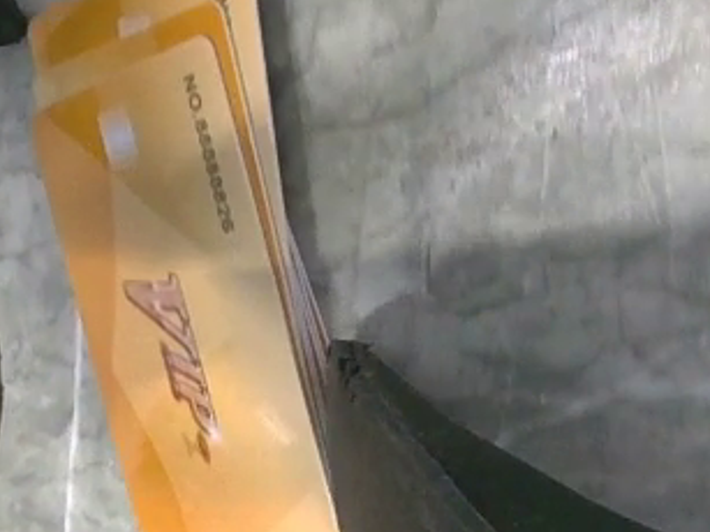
### Distance from camera: which is greater, the spot at pixel (x=644, y=255) or the spot at pixel (x=336, y=290)? Tell me briefly.
the spot at pixel (x=336, y=290)

### How far off is the spot at pixel (x=213, y=181) from whoever took this picture? Tell me briefly.
Somewhere near 155 millimetres.

### Range to the spot at pixel (x=306, y=486)? Tell me briefly.
Somewhere near 159 millimetres.

### If I'm looking through this camera, how far away is the spot at pixel (x=678, y=329)? Tell me briefly.
About 122 millimetres.

### Would you say the spot at pixel (x=595, y=392) sits under 70 millimetres away from the camera? Return a boolean.
False

### How far into the scene is the spot at pixel (x=435, y=21), counting from the camera? Tell me briefly.
Approximately 132 millimetres.

### Between the spot at pixel (x=336, y=290) and the spot at pixel (x=678, y=329), how far is it? Tell me briefly.
Straight line: 50 millimetres.

### The spot at pixel (x=644, y=255) is how far from the spot at pixel (x=595, y=392)? Answer in a sentence.
I'd say 19 millimetres.

